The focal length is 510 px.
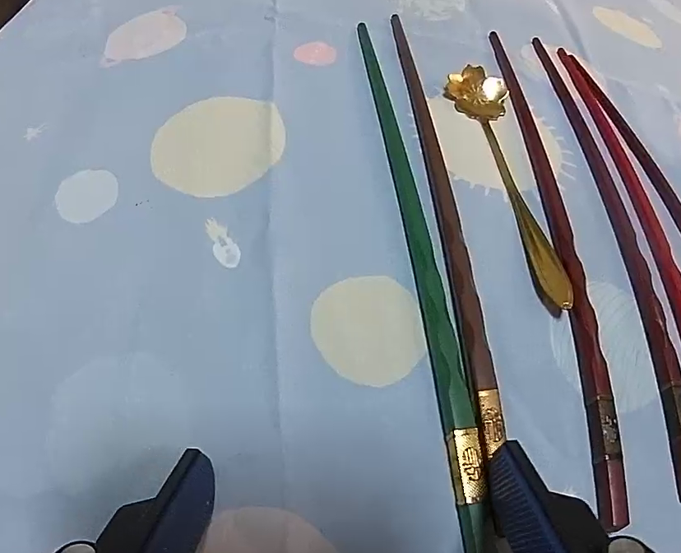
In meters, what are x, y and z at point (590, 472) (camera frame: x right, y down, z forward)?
(0.071, 0.055, 0.124)

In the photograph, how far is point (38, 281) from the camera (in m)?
0.144

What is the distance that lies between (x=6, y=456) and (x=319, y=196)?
129mm

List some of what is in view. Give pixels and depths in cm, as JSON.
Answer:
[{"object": "gold flower-headed spoon", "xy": [511, 180], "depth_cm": 18.4}, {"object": "table", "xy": [4, 333], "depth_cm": 13.3}, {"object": "green chopstick", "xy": [421, 295], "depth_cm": 15.2}, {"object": "light-blue tablecloth", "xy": [182, 295], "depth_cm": 14.5}, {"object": "brown chopstick", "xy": [451, 244], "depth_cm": 16.3}]

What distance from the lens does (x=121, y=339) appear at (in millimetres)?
136

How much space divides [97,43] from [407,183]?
179 millimetres

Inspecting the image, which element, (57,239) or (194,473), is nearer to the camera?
(194,473)

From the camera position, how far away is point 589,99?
22.2 cm

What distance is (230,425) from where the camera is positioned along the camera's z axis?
0.412 ft

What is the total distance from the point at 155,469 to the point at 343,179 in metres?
0.112

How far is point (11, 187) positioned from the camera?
166 mm

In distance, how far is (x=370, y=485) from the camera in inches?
4.72

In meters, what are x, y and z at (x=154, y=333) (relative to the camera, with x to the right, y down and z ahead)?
(-0.054, 0.016, 0.138)

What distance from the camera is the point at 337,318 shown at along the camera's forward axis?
5.73 inches

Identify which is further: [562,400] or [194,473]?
[562,400]

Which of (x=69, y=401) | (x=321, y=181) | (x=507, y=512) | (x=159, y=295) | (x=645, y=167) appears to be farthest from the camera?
(x=645, y=167)

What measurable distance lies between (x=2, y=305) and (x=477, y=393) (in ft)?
0.492

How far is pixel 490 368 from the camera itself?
0.457ft
